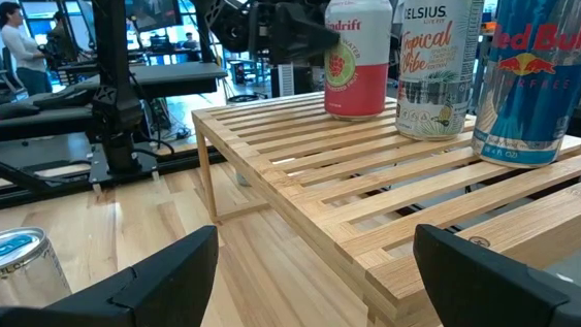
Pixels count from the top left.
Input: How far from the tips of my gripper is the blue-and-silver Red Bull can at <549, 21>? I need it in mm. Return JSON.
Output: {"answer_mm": 187}
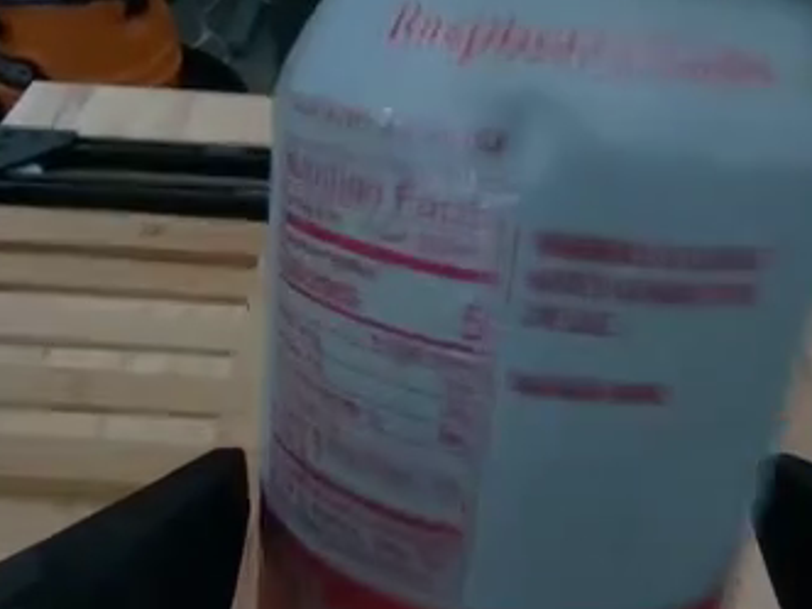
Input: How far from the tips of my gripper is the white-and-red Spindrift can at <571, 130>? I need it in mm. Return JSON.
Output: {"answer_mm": 56}
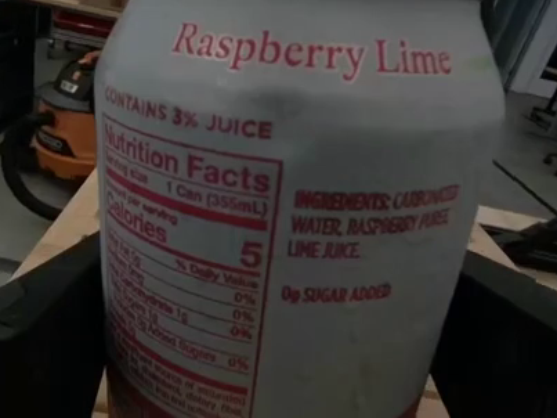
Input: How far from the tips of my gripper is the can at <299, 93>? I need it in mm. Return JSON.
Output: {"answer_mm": 61}
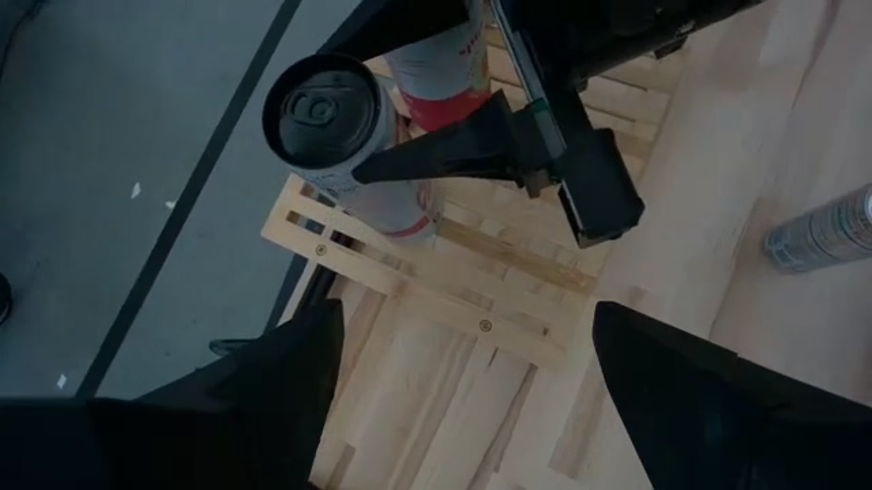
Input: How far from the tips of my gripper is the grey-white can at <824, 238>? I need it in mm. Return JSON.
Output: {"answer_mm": 391}
